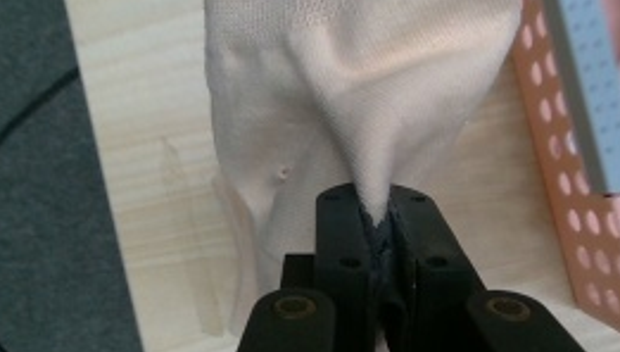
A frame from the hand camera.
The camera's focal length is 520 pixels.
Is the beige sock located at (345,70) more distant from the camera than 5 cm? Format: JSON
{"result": true}
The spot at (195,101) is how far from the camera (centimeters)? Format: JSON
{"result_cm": 23.3}
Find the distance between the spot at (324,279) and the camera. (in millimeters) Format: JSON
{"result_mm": 79}
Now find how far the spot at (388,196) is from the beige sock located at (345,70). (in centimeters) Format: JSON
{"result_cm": 2.9}
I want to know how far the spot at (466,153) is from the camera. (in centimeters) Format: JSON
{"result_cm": 22.6}
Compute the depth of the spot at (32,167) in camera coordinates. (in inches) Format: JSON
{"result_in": 34.5}
